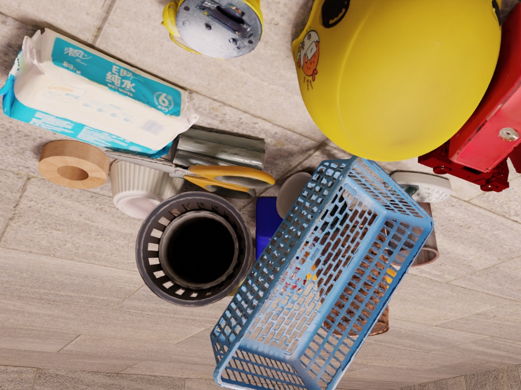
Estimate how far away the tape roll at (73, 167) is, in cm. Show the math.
Edges: (37, 164), (109, 164)
Real size across the line of sight ≈ 10.7 cm
Size in pixels = 109 - 37 = 72 px
Focal length ≈ 500 px
Distance = focal length * real size / size in pixels = 500 * 10.7 / 72 = 74.3 cm
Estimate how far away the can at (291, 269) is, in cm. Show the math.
Edges: (297, 251), (297, 292)
Real size across the line of sight ≈ 7.2 cm
Size in pixels = 292 - 251 = 41 px
Distance = focal length * real size / size in pixels = 500 * 7.2 / 41 = 87.8 cm
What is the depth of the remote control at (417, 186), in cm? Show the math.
Edges: (390, 176), (451, 185)
Real size across the line of sight ≈ 10.4 cm
Size in pixels = sqrt((451 - 390)^2 + (185 - 176)^2) = 62 px
Distance = focal length * real size / size in pixels = 500 * 10.4 / 62 = 83.9 cm
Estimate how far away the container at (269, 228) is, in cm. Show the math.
Edges: (258, 198), (259, 257)
Real size across the line of sight ≈ 10.8 cm
Size in pixels = sqrt((259 - 258)^2 + (257 - 198)^2) = 59 px
Distance = focal length * real size / size in pixels = 500 * 10.8 / 59 = 91.5 cm
